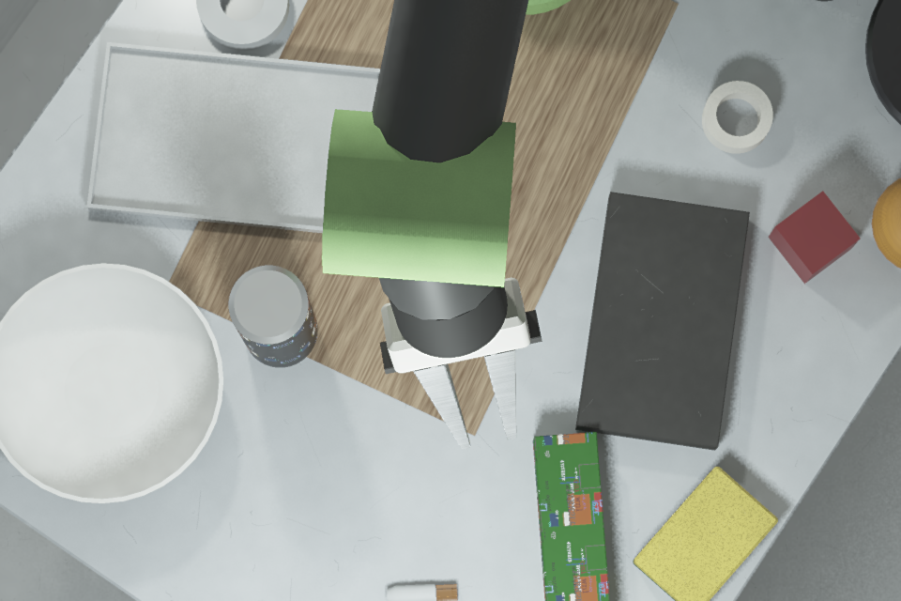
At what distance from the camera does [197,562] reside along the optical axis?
1.90m

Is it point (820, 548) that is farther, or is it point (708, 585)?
point (820, 548)

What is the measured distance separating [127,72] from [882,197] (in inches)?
21.52

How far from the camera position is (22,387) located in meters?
1.90

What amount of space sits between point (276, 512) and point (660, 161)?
0.37 m

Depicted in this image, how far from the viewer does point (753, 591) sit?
2537mm

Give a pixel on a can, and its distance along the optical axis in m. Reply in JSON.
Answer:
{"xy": [273, 315], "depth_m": 1.785}

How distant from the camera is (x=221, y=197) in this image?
193.0cm

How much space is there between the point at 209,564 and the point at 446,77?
66.5 centimetres

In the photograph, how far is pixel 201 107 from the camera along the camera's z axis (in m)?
1.94

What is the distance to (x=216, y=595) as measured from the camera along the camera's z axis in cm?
189.2

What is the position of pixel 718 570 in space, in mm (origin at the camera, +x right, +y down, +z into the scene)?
(186, 187, 1868)

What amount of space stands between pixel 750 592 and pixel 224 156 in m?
0.84

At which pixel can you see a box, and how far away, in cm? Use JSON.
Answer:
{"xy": [663, 321], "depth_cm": 189.5}

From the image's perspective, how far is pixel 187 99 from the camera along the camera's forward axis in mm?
1941

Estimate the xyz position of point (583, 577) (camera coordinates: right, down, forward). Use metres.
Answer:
(0.091, 0.190, 1.857)

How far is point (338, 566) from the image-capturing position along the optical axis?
1.90 metres

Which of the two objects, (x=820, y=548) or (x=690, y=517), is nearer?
(x=690, y=517)
